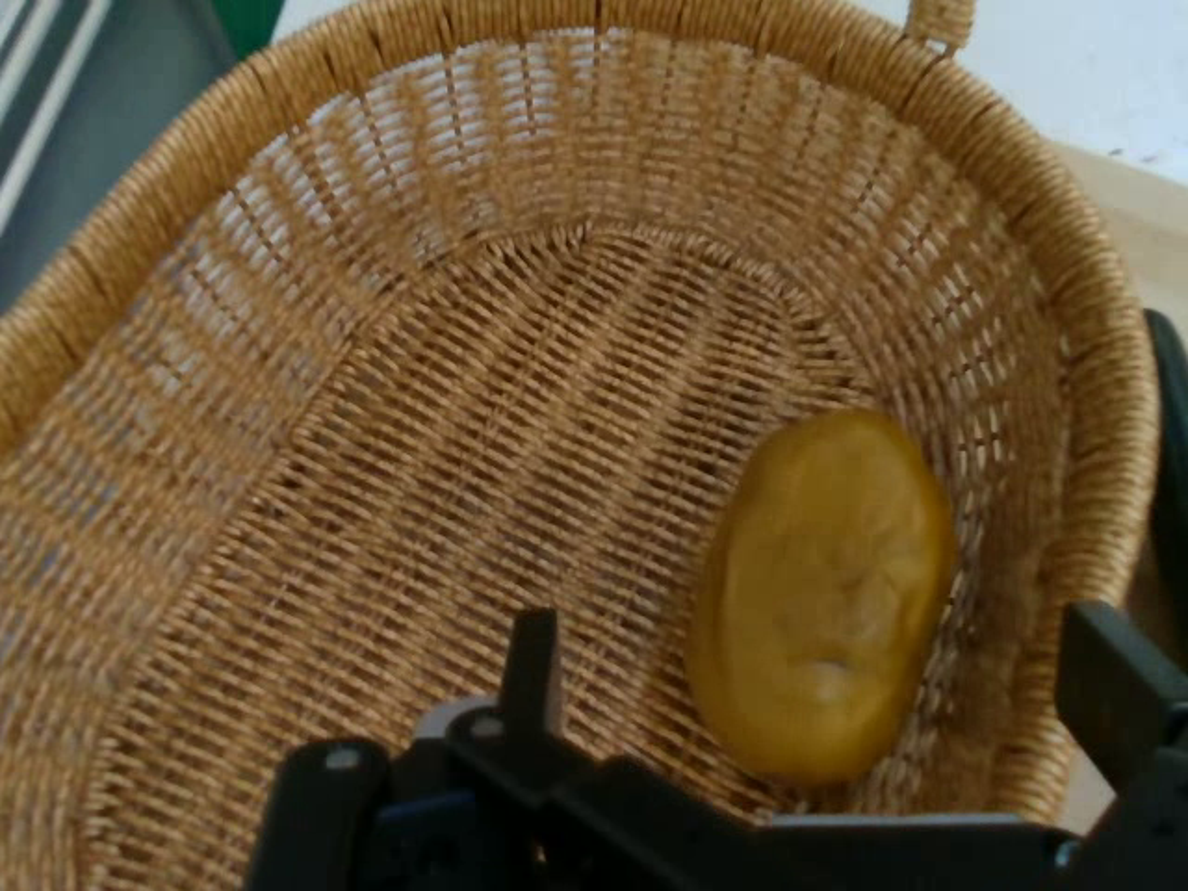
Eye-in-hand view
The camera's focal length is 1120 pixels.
**Question:** How wide does the potato at pixel <830, 561> measure, in inches? No need to be exact. Spell it out.
**Answer:** Two inches.

